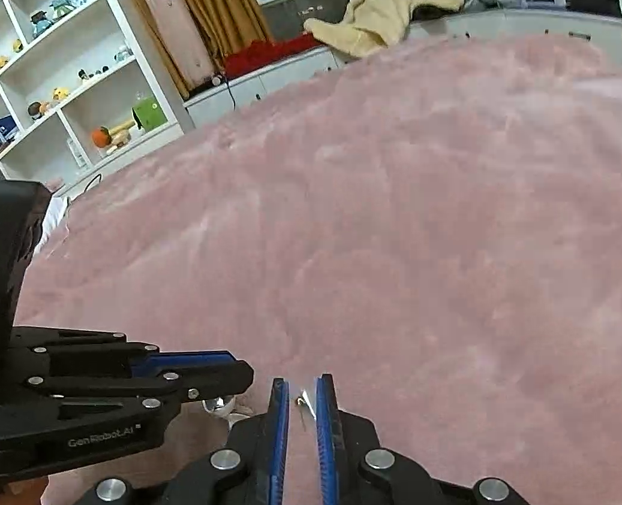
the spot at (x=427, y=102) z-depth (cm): 44.8
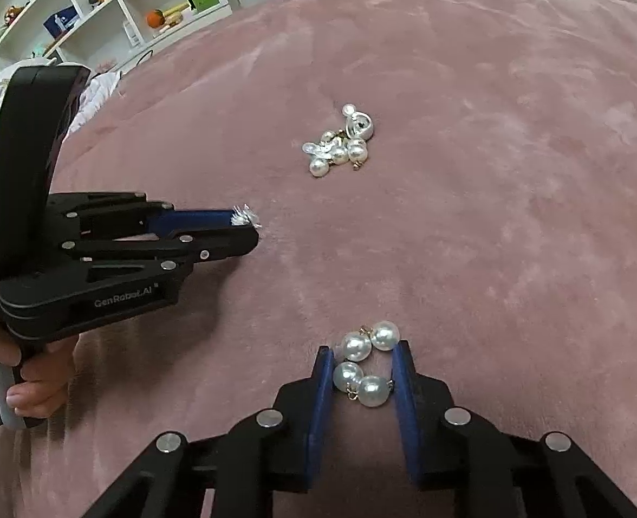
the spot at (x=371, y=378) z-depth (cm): 11.0
